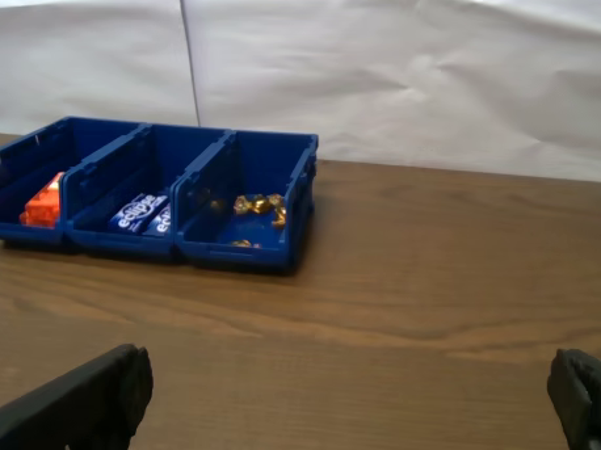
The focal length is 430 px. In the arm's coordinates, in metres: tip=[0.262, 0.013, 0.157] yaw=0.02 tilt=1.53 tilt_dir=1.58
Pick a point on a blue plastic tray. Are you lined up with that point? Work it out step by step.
Blue plastic tray: pixel (122, 160)
Where the gripper would land if lowered vertically: below the image
Error right in the image ~ -0.235 m
Error up in the image ~ 0.329 m
Image right, in the arm's axes = (cos(yaw), sin(yaw)) = (cos(0.02), sin(0.02)) = (1.000, 0.020)
Image up, in the arm's axes = (-sin(yaw), cos(yaw)) = (-0.020, 1.000)
Move = error right * image right + error up * image up = -0.235 * (1.000, 0.020) + 0.329 * (-0.020, 1.000) = (-0.242, 0.324) m
Goal = tip + move = (0.262, 0.013) + (-0.242, 0.324) = (0.020, 0.337) m
Length of the move = sqrt((-0.242)**2 + 0.324**2) = 0.404 m
Lined up (within 0.02 m)? 0.404 >= 0.02, so no
